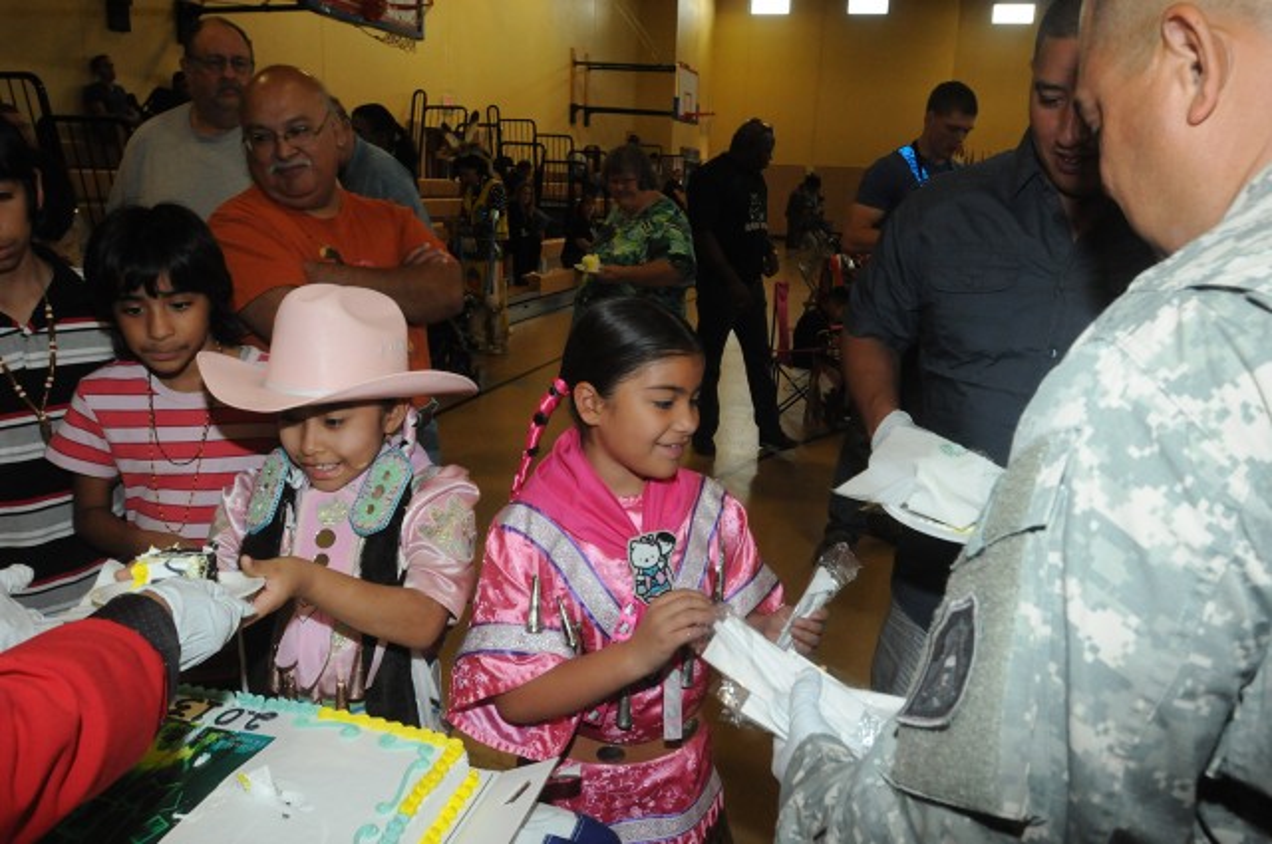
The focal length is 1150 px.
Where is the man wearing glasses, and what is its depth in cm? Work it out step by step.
Location: (320, 217)
Edges: (245, 94), (428, 360)
Apparent size = sqrt((428 - 245)**2 + (360 - 94)**2) = 323 px
True size ~ 56.2 cm
Depth = focal length * true size / apparent size = 1150 * 56.2 / 323 = 200.1 cm
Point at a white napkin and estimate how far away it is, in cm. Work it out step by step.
Location: (780, 680)
Edges: (708, 644), (881, 729)
Apparent size = sqrt((881 - 708)**2 + (729 - 644)**2) = 193 px
True size ~ 20.5 cm
Depth = focal length * true size / apparent size = 1150 * 20.5 / 193 = 122.2 cm
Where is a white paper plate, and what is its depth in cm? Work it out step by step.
Location: (223, 578)
Edges: (88, 594), (263, 582)
Apparent size = sqrt((263 - 88)**2 + (594 - 582)**2) = 175 px
True size ~ 17.5 cm
Depth = focal length * true size / apparent size = 1150 * 17.5 / 175 = 115.0 cm
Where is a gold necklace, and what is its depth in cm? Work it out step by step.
Location: (171, 459)
Edges: (152, 372), (179, 533)
Apparent size = sqrt((179 - 152)**2 + (533 - 372)**2) = 163 px
True size ~ 24.8 cm
Depth = focal length * true size / apparent size = 1150 * 24.8 / 163 = 175.0 cm
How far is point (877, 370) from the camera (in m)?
1.877
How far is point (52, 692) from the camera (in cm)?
90.0
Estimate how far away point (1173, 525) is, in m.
0.779
